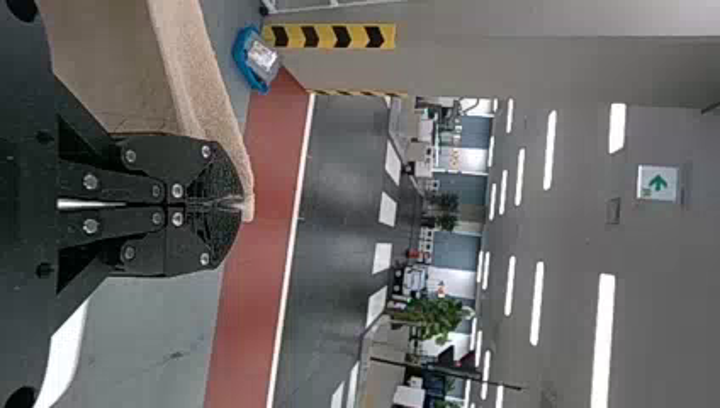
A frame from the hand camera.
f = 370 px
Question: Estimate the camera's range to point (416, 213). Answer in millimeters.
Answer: Looks like 13212 millimeters.

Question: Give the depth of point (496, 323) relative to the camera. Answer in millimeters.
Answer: The camera is 9122 millimeters from point (496, 323).

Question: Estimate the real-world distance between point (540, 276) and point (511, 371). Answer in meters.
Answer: It comes to 2.407 meters.

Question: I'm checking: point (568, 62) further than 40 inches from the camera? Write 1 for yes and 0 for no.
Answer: 1

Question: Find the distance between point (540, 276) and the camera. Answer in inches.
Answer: Somewhere near 223.0 inches.

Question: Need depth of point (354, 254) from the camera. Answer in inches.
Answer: Estimated at 198.6 inches.

